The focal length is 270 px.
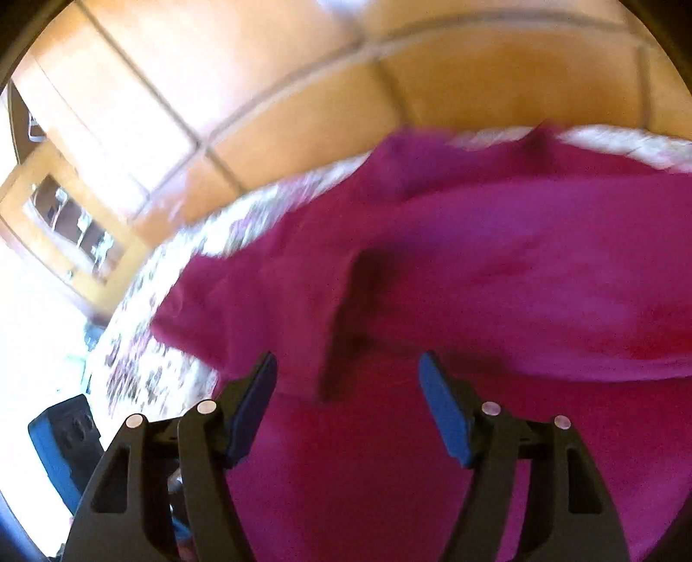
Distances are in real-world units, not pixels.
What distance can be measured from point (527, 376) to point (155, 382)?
40.8 cm

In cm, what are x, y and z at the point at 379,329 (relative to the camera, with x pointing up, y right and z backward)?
(-2.3, 2.1, -16.1)

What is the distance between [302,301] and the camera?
0.176m

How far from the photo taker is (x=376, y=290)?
0.173 m

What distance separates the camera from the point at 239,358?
185 millimetres

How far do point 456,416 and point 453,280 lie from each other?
94 millimetres

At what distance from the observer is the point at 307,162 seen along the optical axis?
16.97 inches

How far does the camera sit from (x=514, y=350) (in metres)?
0.115

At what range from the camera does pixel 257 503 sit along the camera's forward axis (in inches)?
4.99

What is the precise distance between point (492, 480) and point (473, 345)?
0.301 feet

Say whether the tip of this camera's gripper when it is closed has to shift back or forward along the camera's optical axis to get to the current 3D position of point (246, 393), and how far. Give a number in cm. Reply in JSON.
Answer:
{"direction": "back", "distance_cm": 4.8}

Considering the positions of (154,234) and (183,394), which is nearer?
(183,394)

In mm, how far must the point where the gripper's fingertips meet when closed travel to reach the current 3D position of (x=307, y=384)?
40

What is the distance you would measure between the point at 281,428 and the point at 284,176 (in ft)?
1.484

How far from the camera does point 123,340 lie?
458 millimetres

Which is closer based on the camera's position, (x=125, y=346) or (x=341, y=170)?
(x=341, y=170)

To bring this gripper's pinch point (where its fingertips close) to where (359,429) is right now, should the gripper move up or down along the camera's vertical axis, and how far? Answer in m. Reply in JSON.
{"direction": "down", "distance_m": 0.040}

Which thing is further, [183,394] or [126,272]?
[126,272]

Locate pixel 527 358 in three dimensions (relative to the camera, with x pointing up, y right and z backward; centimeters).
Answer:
(-3.3, 9.2, -10.9)

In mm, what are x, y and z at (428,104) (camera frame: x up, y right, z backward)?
(253, 111, -282)

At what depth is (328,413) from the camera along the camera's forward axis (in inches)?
5.86

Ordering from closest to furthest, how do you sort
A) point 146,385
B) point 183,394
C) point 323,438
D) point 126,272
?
point 323,438
point 183,394
point 146,385
point 126,272

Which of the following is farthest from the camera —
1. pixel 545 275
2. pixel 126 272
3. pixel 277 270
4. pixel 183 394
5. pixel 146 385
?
pixel 126 272

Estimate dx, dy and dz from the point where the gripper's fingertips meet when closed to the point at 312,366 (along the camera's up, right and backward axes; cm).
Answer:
(-0.8, -2.1, -2.6)

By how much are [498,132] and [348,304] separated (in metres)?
0.266

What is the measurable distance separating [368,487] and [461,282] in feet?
0.414

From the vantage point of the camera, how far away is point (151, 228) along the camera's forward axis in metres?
0.769
